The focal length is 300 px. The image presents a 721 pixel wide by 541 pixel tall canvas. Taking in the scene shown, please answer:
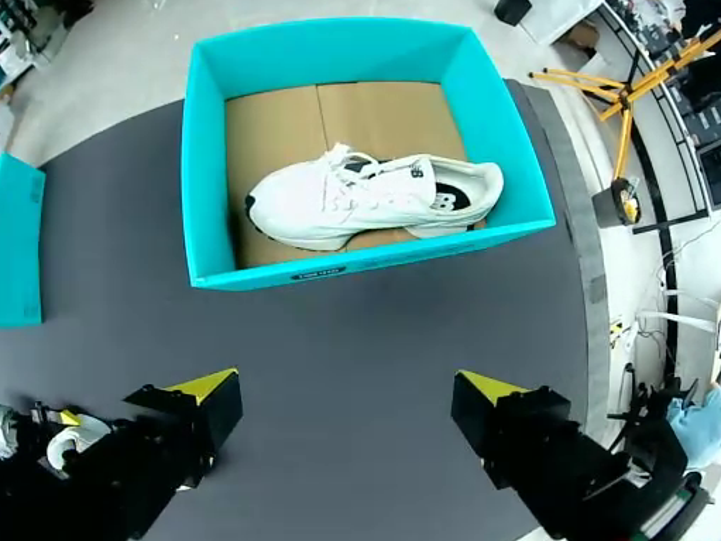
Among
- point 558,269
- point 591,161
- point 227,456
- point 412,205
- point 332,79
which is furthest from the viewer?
point 591,161

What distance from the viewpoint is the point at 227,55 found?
27.7 cm

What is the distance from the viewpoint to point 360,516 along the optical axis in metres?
0.348

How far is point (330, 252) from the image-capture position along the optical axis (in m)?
0.370

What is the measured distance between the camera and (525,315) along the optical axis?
0.412m

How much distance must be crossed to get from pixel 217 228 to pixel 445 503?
53.4 centimetres

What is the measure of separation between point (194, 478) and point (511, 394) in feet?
0.334

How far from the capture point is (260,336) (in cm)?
35.6

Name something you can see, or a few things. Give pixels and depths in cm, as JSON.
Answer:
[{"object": "box", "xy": [344, 264], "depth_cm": 25.8}, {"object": "white shoe", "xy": [371, 195], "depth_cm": 29.1}]

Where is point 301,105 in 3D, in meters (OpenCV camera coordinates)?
(-0.085, -0.243, 0.383)

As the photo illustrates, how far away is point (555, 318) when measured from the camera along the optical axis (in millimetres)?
421

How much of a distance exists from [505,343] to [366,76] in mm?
461

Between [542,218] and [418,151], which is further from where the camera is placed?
[418,151]

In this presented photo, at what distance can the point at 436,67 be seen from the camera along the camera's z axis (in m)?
0.378

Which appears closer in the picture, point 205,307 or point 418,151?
point 205,307

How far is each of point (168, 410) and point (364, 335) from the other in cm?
32.3

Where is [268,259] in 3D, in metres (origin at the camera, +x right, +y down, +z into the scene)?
(-0.115, -0.014, 0.359)

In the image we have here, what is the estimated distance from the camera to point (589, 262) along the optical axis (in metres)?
0.447
